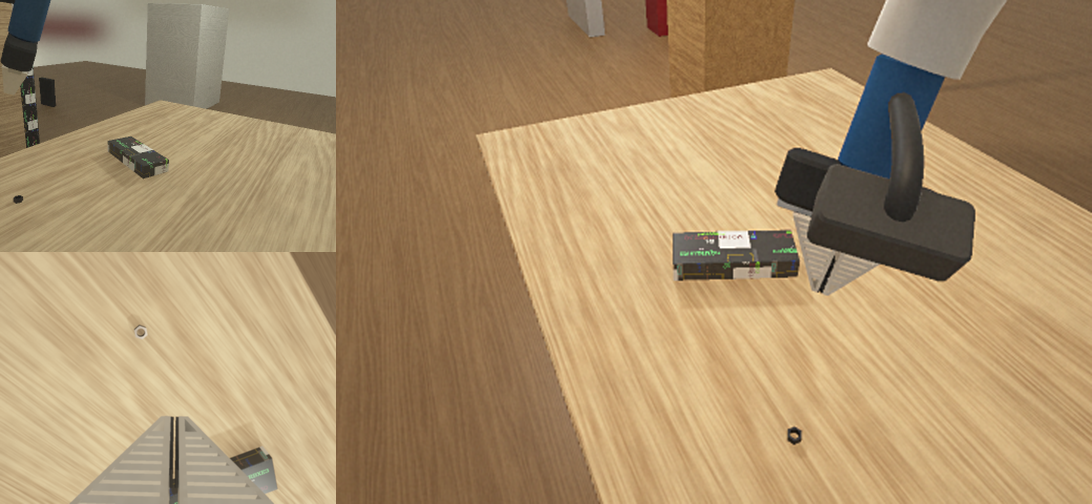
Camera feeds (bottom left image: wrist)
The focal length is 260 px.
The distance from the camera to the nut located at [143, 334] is 276 millimeters.
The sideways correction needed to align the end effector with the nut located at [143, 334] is 34 millimeters to the left.
